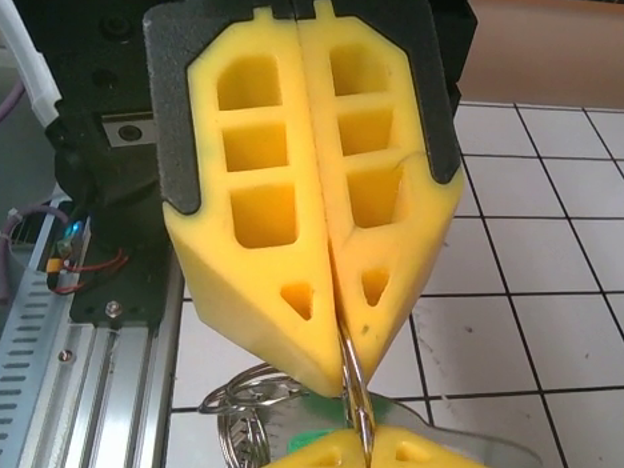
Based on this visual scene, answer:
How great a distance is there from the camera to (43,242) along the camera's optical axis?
0.49 metres

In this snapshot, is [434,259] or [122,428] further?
[122,428]

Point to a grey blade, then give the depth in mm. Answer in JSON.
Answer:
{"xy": [470, 443], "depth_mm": 388}

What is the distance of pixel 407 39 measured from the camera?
9.7 centimetres

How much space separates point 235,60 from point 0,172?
1.757 ft

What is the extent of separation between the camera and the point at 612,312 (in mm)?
478

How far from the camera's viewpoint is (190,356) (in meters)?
0.42

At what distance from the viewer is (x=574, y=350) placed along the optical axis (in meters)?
0.45

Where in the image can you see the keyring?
(354,390)

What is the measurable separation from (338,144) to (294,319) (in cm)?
3.0

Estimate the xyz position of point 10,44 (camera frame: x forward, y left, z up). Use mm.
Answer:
(371, 199, 124)

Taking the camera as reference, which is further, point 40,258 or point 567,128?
point 567,128

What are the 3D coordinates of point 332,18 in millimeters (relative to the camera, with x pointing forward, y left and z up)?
(96, -4, 38)

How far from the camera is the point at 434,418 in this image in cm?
40.0

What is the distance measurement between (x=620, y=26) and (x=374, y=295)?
78.4cm

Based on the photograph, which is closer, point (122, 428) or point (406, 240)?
point (406, 240)

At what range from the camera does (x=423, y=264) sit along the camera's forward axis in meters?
0.09

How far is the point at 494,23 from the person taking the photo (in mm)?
685

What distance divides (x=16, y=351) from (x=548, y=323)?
1.471 ft
